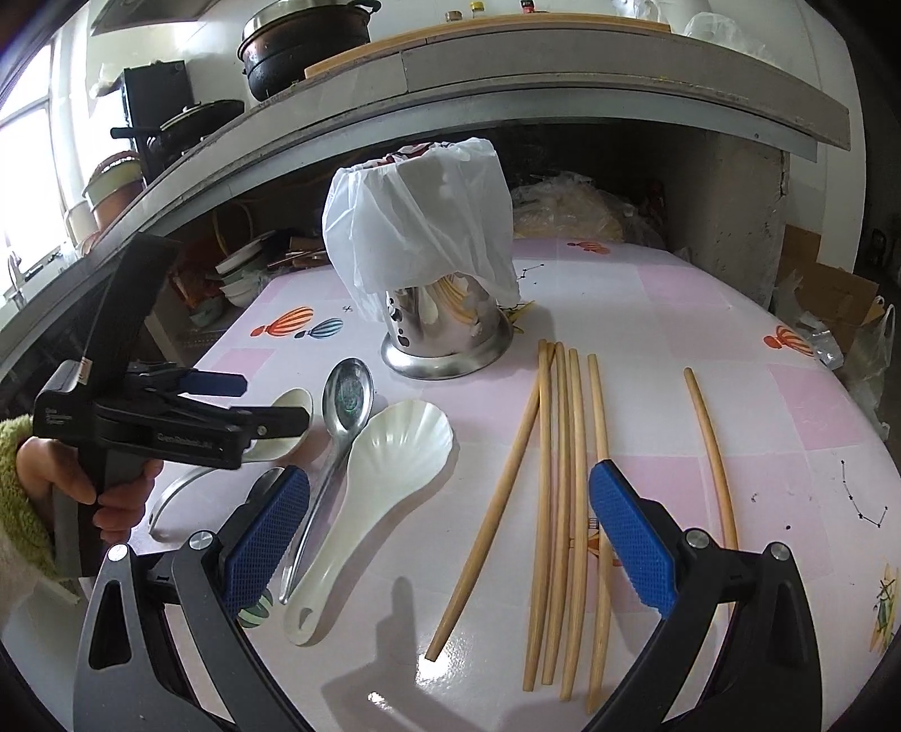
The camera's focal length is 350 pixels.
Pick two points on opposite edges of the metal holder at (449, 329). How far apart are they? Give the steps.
Real span ≈ 11.3 cm
Edges: (382, 346), (502, 312)
Span in the image = √((502 − 382)² + (346 − 312)²) = 125 px
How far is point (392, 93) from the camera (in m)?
0.288
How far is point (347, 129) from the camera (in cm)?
35.6
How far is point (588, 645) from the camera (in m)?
0.106
